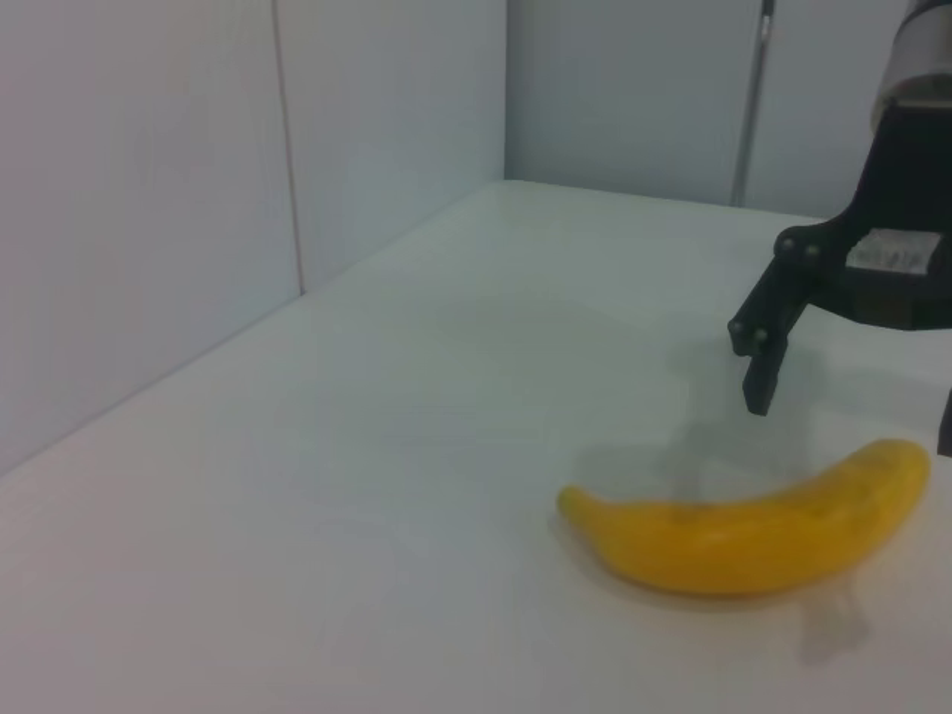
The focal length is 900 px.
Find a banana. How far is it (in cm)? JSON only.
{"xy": [781, 542], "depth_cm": 36.8}
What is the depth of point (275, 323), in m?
0.622
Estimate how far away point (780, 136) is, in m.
0.824
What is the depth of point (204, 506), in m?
0.436
